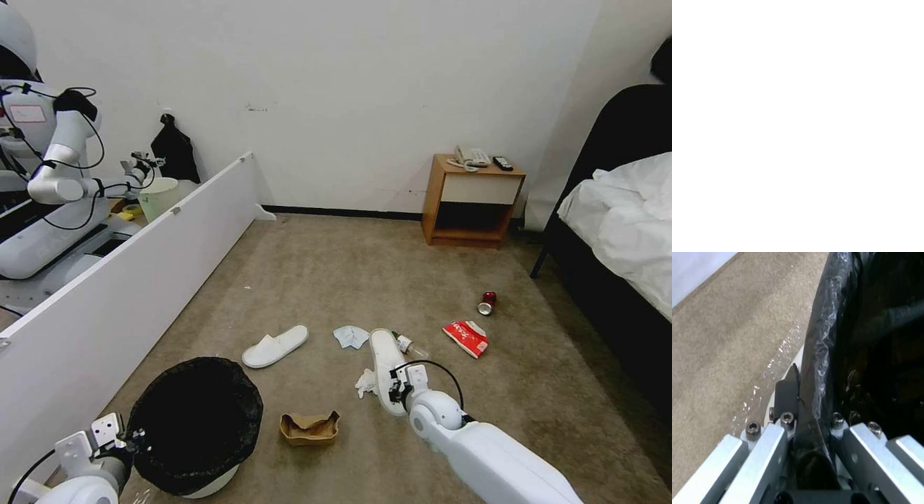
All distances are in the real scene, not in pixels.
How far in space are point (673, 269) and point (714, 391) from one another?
0.20m

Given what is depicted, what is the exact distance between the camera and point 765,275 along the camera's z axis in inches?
19.00

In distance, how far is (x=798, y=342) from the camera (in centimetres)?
43.9

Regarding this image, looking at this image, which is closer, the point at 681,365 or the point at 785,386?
the point at 785,386

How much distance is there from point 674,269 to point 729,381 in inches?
7.91

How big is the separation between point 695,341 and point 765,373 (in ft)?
0.56

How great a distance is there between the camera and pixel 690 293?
391mm

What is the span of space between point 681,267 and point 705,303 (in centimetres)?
8.2

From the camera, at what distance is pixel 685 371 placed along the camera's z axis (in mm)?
349

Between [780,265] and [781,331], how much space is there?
177 mm

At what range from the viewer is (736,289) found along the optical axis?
1.459 feet

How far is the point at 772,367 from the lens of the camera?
40.1 cm

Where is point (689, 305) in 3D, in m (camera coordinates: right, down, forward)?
(-0.265, -0.133, 0.397)

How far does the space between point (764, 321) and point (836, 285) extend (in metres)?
0.34

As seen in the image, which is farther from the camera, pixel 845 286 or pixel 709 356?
pixel 709 356

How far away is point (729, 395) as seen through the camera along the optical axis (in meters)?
0.36

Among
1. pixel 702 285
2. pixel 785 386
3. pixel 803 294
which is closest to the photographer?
pixel 785 386

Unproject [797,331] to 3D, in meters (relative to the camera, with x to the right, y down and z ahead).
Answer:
(-0.002, -0.091, 0.449)

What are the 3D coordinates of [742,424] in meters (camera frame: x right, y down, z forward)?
(-0.115, 0.073, 0.346)

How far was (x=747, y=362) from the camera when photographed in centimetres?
38.9

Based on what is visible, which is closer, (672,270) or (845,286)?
(845,286)

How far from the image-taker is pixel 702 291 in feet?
1.37

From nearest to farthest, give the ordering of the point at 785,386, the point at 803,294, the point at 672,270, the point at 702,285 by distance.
the point at 785,386 < the point at 672,270 < the point at 702,285 < the point at 803,294
